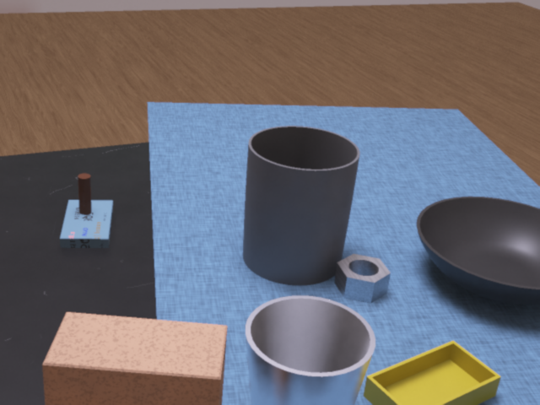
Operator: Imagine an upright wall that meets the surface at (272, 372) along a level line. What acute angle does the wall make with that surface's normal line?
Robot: Approx. 82 degrees.
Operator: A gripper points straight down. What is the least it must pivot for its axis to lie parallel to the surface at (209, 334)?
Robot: Approx. 90 degrees.
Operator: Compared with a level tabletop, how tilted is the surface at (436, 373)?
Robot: Approx. 0 degrees.
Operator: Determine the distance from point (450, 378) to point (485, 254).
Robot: Approx. 0.189 meters.
